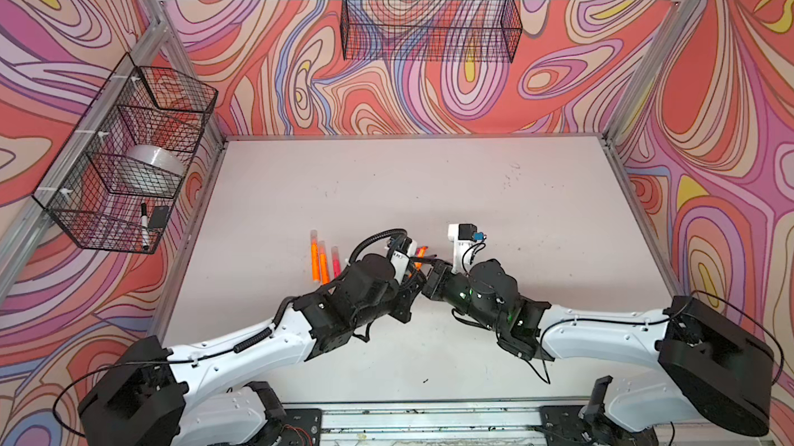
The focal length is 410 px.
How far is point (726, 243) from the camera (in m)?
0.841
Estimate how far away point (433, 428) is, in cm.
75.7
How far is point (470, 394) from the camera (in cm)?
79.1
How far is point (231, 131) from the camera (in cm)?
125.0
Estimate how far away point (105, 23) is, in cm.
79.3
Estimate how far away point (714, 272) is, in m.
0.872
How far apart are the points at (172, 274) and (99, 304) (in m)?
0.224
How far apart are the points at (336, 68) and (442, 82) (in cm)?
29.7
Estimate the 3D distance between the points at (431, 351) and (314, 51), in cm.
77.1
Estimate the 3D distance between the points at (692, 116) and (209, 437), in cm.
110.5
